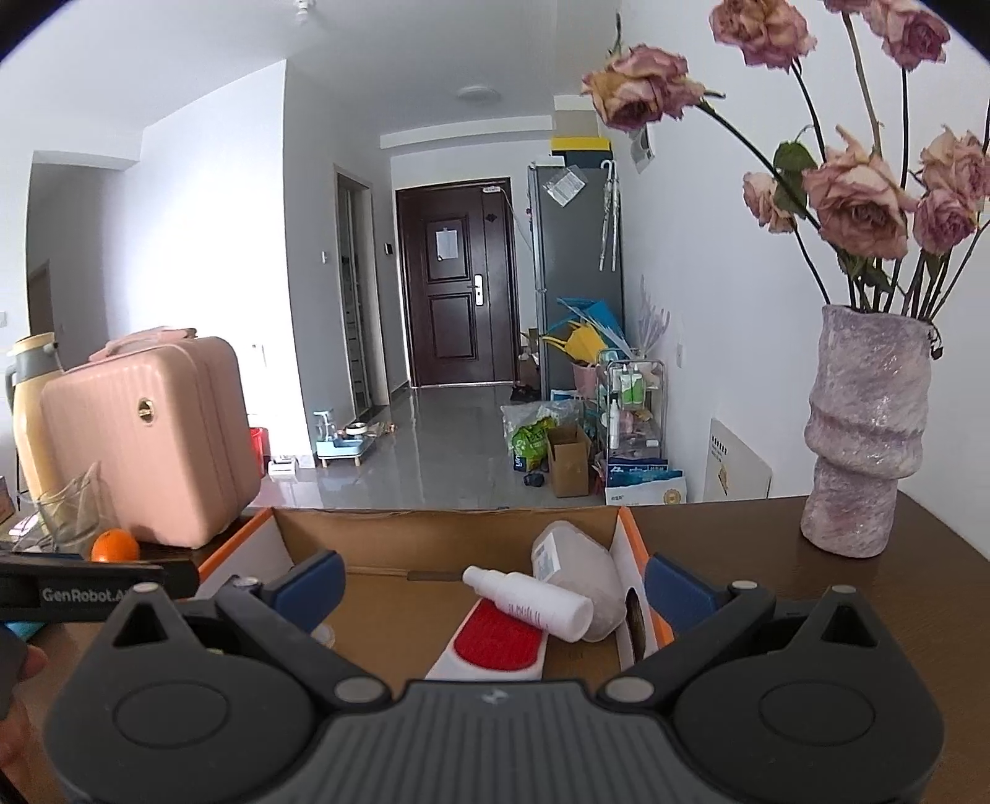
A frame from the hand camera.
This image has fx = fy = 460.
I need the width of the white spray bottle at column 529, row 602. Answer in centimetres.
Answer: approximately 2.7 centimeters
How much is the distance from the red-and-white brush at column 495, row 644 to the white spray bottle at column 529, row 602 in centimetres?
Answer: approximately 3.6 centimeters
Which one is closer up, the frosted bottle at column 576, row 576 or the red-and-white brush?
Answer: the red-and-white brush
The white spray bottle at column 529, row 602 is how far from the camera in centimetres?
Answer: approximately 26.8 centimeters
